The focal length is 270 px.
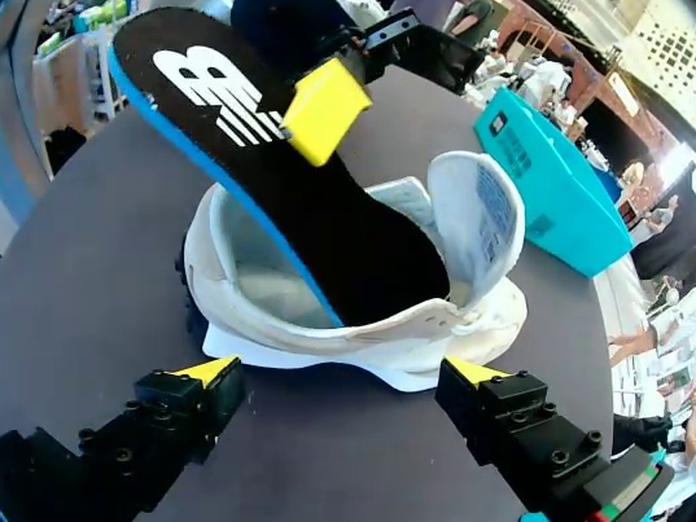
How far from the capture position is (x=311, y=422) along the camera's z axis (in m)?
0.173

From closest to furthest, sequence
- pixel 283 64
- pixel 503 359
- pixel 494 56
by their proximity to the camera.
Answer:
pixel 283 64
pixel 503 359
pixel 494 56

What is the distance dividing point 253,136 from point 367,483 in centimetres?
22.9

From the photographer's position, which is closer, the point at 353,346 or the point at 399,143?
the point at 353,346

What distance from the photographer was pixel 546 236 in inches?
14.49

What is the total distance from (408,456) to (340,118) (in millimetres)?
234

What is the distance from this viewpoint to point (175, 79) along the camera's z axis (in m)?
0.051

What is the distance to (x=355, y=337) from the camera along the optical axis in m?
0.117

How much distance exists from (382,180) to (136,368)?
1.073ft

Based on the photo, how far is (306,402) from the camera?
0.179 meters

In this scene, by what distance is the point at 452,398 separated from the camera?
8.7 cm

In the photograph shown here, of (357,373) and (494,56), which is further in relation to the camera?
(494,56)

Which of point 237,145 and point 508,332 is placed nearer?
point 237,145

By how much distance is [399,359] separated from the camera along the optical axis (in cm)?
16.1

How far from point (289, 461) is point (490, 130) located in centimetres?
65.3

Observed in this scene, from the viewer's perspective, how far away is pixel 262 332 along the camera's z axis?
0.120 m

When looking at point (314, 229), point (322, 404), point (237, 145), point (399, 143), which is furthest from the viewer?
point (399, 143)

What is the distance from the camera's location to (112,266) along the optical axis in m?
0.173

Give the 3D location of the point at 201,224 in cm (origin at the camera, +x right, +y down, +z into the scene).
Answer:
(-6.6, -1.6, 10.9)

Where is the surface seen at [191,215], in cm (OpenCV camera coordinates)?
(-14.7, -4.3, 22.5)

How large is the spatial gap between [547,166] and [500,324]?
0.296m

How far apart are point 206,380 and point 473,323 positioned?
0.143 metres

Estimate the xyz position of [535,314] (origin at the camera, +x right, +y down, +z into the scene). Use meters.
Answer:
(0.259, 0.073, 0.307)
